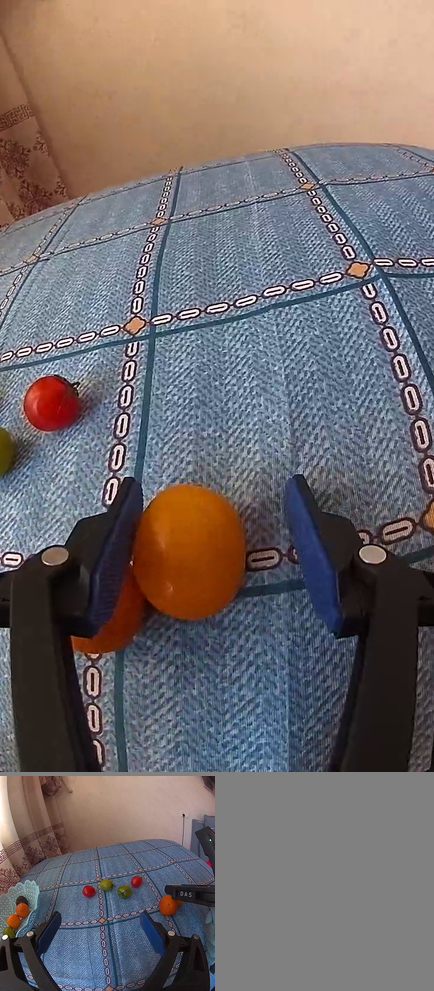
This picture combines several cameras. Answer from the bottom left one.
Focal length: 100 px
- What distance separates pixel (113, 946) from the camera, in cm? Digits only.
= 14.5
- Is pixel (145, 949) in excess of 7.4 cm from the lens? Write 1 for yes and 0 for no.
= 1
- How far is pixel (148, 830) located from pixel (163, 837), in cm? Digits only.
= 24.0
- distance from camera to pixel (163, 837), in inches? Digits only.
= 41.6
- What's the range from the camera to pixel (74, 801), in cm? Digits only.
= 76.2
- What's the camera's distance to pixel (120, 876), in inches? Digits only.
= 11.2
